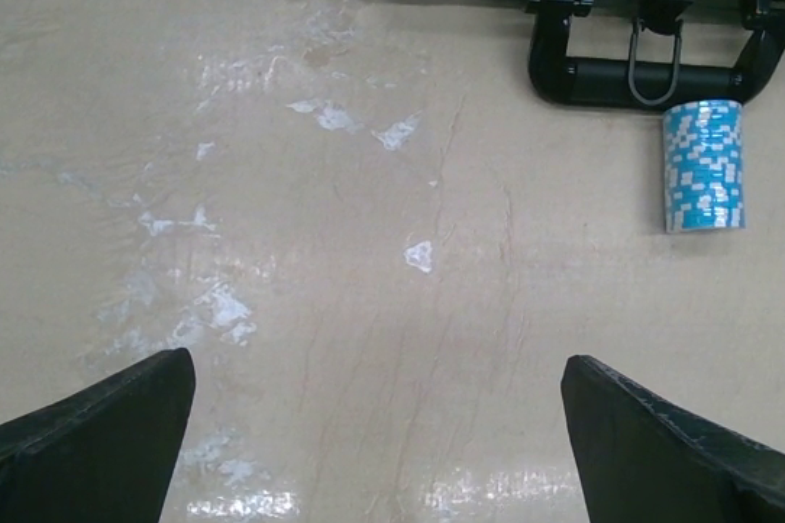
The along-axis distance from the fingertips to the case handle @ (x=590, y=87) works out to 22.1 cm.
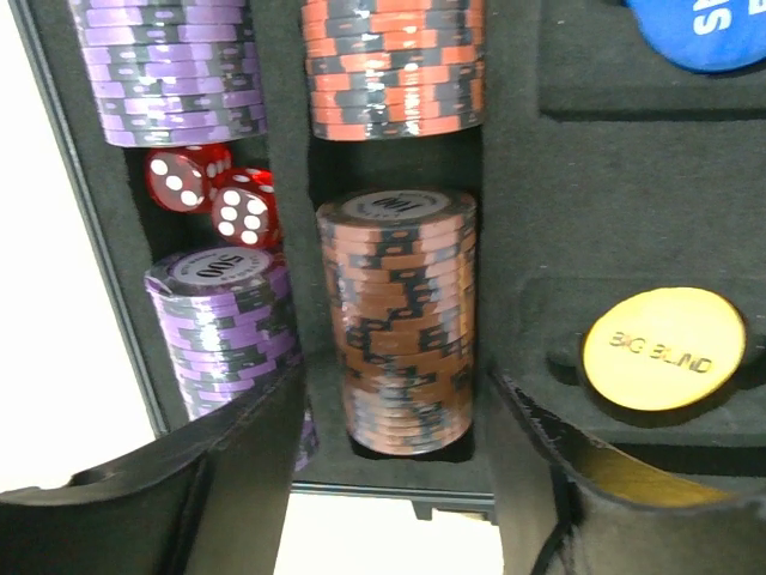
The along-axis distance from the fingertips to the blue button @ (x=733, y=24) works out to 4.6 cm.
